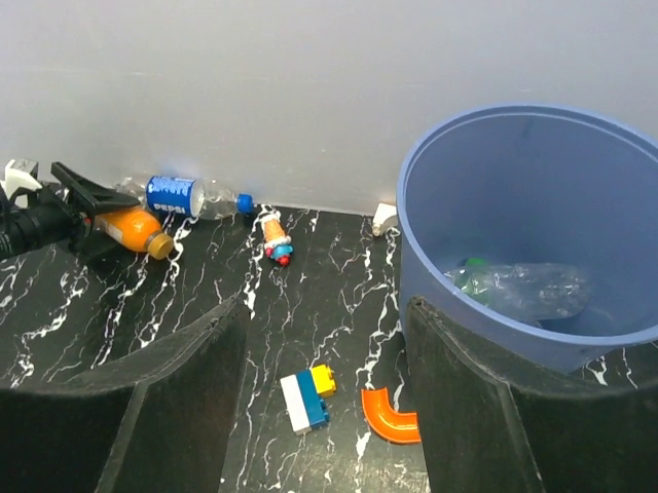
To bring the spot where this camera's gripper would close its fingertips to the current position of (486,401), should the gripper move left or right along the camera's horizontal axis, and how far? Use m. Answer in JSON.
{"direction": "right", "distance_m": 0.030}

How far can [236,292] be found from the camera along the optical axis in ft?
1.990

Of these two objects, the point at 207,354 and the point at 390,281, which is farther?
the point at 390,281

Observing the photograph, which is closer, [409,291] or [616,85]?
[409,291]

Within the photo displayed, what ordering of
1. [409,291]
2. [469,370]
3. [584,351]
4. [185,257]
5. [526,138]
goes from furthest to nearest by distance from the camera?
[185,257], [526,138], [409,291], [584,351], [469,370]

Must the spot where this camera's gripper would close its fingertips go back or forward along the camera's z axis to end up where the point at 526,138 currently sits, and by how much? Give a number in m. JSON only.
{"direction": "forward", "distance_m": 0.258}

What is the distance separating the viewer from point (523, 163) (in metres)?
0.429

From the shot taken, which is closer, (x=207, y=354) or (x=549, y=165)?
(x=207, y=354)

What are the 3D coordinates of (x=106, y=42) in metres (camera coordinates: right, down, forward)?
(-0.280, -0.262, 0.501)

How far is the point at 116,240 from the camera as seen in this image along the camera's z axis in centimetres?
63.9

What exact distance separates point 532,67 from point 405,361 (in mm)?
378

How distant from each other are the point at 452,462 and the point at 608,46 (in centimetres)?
47.1

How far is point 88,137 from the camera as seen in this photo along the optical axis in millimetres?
650

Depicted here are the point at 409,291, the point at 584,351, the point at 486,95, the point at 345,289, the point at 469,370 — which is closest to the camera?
the point at 469,370

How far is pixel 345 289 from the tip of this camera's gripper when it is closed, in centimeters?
45.0

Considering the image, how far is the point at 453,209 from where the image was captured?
48.3cm

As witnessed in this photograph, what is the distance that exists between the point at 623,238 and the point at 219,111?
506 millimetres

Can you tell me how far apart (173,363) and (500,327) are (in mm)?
242

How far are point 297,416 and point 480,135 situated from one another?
1.218 ft

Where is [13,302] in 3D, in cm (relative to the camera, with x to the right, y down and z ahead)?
(-49.2, 8.1, 62.1)

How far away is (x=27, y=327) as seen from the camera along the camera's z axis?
0.596m

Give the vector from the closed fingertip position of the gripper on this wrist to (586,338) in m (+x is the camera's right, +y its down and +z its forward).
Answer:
(0.168, 0.037, 0.109)

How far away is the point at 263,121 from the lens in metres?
0.559

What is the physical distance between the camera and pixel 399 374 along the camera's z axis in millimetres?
523

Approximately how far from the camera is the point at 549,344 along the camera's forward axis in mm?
271

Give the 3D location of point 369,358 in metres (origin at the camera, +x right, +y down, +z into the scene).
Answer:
(0.053, 0.144, 0.537)

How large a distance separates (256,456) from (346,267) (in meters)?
0.284
